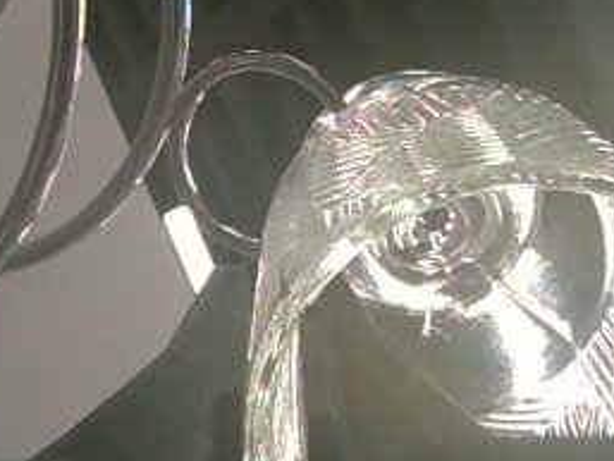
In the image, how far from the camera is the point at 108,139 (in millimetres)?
891

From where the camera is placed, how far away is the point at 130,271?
86.8 centimetres

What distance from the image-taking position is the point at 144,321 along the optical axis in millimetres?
865

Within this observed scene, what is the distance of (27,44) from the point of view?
2.827 ft

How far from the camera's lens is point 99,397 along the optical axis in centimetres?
81.7

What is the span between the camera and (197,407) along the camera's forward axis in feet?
0.311

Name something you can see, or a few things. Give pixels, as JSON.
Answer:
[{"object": "clear ribbed wine glass", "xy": [543, 285]}]

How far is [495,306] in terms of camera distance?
0.517ft

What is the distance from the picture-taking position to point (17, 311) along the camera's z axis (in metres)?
0.792
